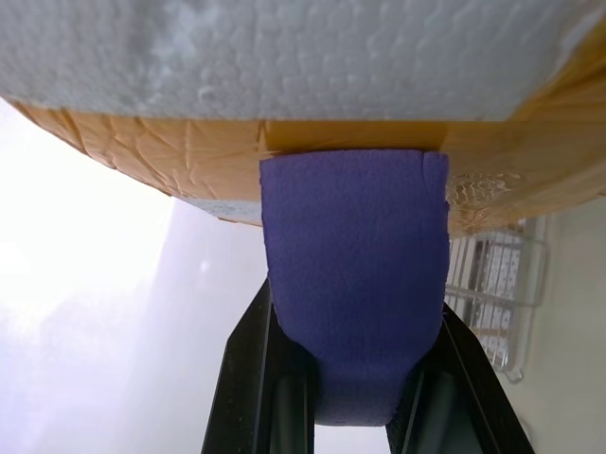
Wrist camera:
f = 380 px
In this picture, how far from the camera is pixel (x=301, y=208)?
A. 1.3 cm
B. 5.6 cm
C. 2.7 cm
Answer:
B. 5.6 cm
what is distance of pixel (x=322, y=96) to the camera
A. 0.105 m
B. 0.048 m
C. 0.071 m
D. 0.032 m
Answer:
B. 0.048 m
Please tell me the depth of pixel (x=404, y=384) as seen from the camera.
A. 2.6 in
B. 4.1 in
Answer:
A. 2.6 in
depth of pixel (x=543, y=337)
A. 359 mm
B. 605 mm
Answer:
A. 359 mm
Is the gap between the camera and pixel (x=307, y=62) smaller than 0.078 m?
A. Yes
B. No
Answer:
A. Yes
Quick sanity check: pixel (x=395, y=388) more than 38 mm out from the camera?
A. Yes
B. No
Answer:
A. Yes
